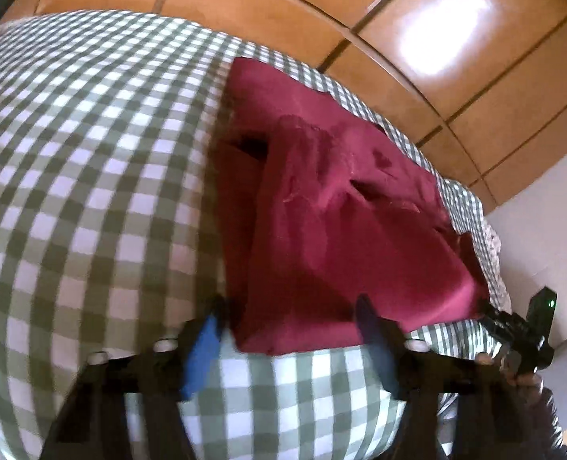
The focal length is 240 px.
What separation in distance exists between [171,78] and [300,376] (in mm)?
299

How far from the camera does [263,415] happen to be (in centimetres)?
10.3

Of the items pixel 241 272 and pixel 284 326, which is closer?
pixel 284 326

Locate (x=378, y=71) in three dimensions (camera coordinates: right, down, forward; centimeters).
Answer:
(21.9, -37.6, 45.3)

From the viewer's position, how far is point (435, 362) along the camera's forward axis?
6.5cm

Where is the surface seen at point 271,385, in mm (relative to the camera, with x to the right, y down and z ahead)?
(-8, 87, 116)

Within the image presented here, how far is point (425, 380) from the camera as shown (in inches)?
2.27

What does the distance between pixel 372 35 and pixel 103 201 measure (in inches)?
22.22

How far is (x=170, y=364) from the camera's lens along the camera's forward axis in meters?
0.07

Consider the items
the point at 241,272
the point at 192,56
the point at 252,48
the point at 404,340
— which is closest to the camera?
the point at 404,340

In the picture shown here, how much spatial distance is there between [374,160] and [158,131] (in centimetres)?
24.9

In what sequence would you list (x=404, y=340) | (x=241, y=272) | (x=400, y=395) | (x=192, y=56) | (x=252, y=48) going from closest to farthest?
(x=400, y=395) → (x=404, y=340) → (x=241, y=272) → (x=192, y=56) → (x=252, y=48)

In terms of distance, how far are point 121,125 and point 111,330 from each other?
0.501 feet

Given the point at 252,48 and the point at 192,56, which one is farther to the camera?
the point at 252,48

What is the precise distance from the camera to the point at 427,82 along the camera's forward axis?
0.46 metres

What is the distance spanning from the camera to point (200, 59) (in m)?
0.26

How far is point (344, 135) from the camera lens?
0.890 feet

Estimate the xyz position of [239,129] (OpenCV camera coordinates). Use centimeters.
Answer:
(-3.9, -8.8, 19.7)

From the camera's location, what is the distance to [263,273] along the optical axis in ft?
0.42

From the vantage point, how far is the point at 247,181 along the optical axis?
17.5cm

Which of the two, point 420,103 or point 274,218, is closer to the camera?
point 274,218

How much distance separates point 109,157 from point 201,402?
16.3cm

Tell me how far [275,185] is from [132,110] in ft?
0.48
